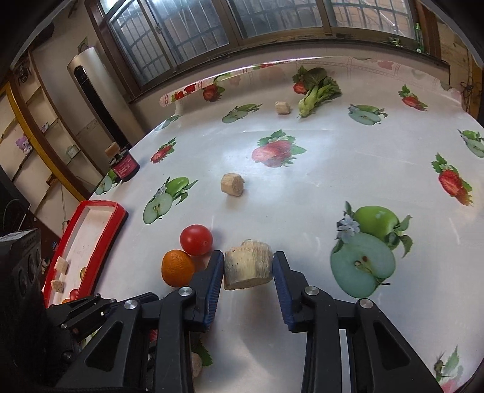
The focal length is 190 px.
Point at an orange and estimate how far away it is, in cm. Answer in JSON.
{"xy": [177, 267], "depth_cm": 14.7}
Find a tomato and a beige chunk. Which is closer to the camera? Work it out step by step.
Tomato: at (196, 239), depth ≈ 16.2 cm
Beige chunk: at (247, 267), depth ≈ 11.5 cm
Depths: 11.5 < 16.2
Closer: beige chunk
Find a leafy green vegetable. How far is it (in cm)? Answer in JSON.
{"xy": [316, 93], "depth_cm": 28.7}
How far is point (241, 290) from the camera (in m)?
0.147
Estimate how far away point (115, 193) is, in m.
0.351
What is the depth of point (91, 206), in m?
0.314
